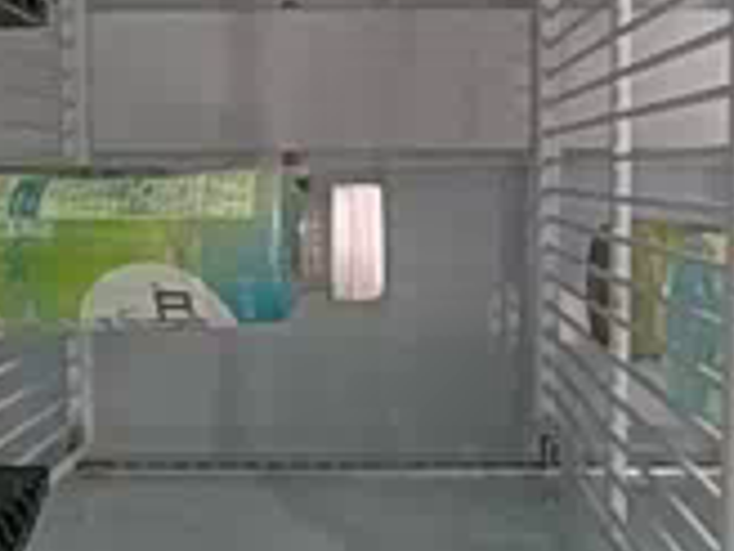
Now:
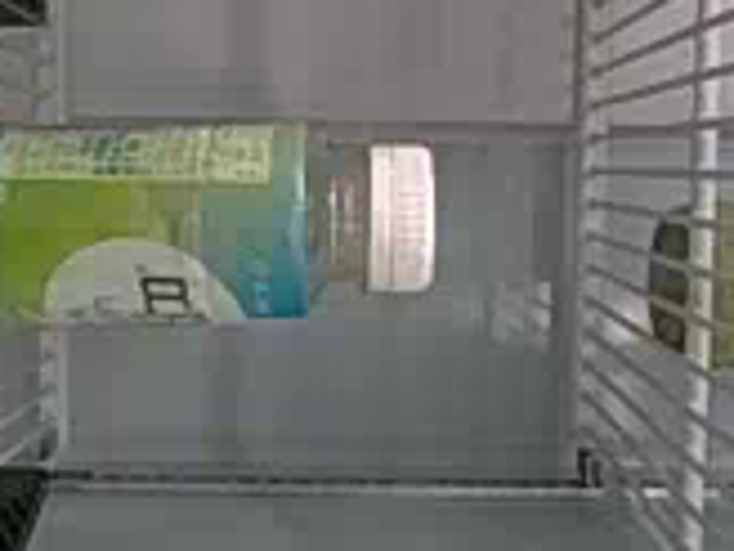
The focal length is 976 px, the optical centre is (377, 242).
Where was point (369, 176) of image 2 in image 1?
[330, 211]
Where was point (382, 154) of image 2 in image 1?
[342, 193]
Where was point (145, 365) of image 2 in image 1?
[161, 366]
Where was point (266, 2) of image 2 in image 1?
[260, 48]
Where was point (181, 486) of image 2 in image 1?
[193, 471]
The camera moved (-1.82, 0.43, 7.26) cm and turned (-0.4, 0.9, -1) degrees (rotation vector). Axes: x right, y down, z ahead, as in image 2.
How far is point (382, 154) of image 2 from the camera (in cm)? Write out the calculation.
Match in image 1: (342, 193)
Lens distortion: small
Without the rotation = (342, 193) rotated by (0.4, -0.9, 1) degrees = (328, 185)
Disparity in x = 328 - 382 = -54 px
Pixels from centre = 328 - 377 = -49 px
Depth = (focal length * move right - pixels from centre * move ahead) / disparity = (976 * (-1.82) - (-49) * 7.26) / (-54) = (-1776.32 - (-355.74)) / (-54) = -1420.58 / (-54) = 26.3 cm
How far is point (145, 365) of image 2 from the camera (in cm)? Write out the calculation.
Match in image 1: (161, 366)
Lens distortion: small
Without the rotation = (161, 366) rotated by (0.4, -0.9, 1) degrees = (143, 356)
Disparity in y = 356 - 365 = -9 px, too small to triangulate
Estimated depth ~ 52.6 cm
